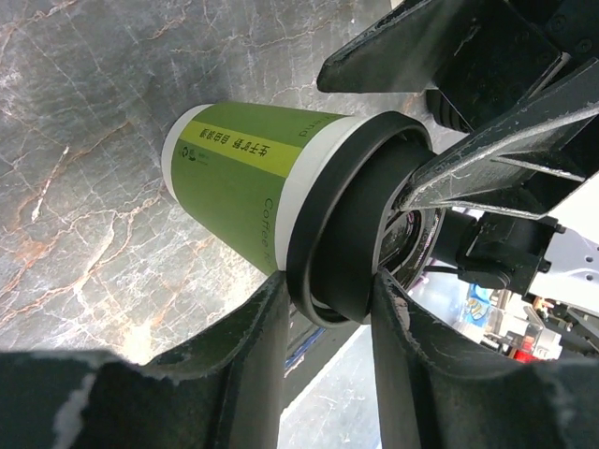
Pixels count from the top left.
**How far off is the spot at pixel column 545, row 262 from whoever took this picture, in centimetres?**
Approx. 36.5 cm.

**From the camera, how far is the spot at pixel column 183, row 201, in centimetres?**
Approx. 19.8 cm.

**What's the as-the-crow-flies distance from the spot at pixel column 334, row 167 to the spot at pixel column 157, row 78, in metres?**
Approx. 0.109 m.

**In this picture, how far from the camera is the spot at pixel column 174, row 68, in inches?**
Approx. 7.7 in.

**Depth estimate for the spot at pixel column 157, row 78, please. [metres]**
Approx. 0.192 m.

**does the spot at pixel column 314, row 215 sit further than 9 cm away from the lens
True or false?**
True.

